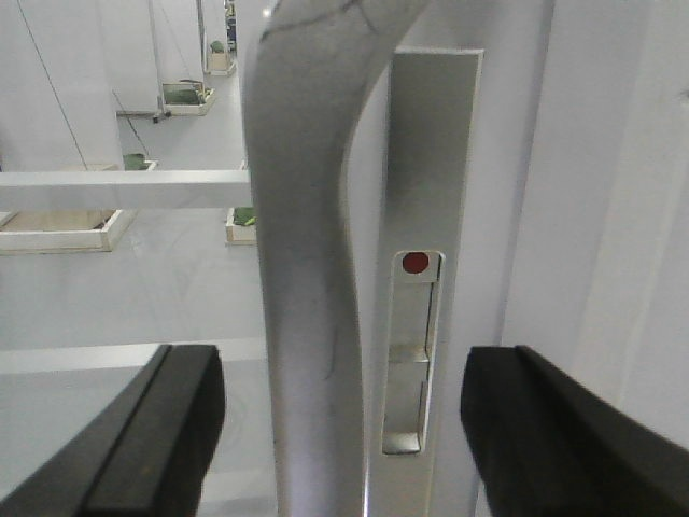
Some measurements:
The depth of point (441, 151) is 17cm.
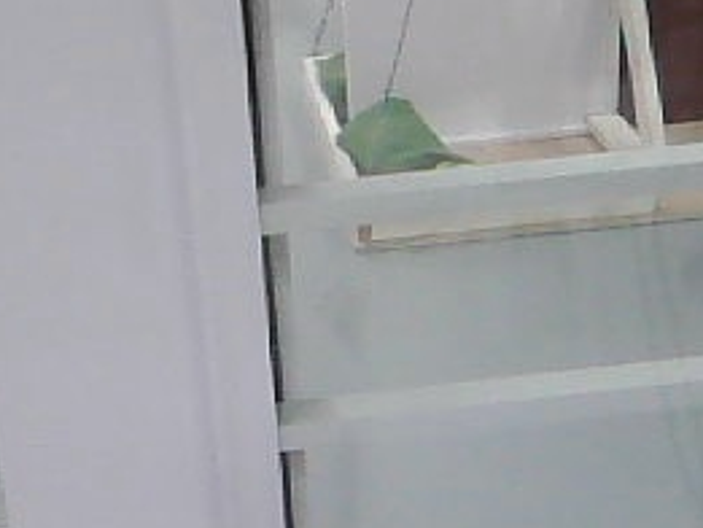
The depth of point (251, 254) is 36cm.
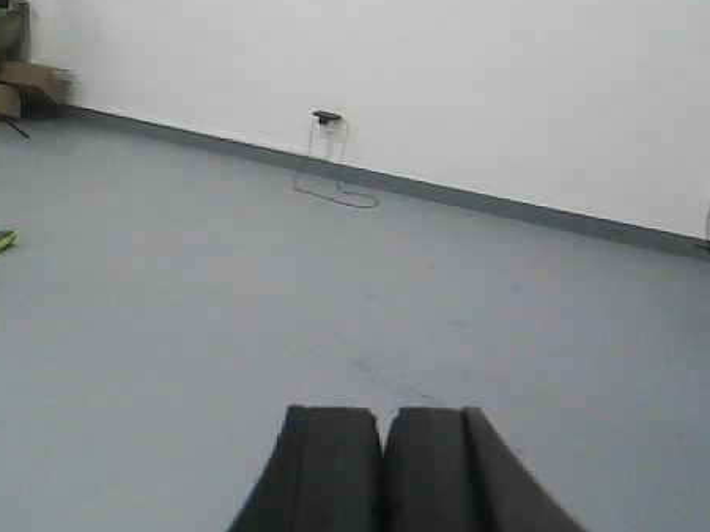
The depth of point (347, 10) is 402cm.
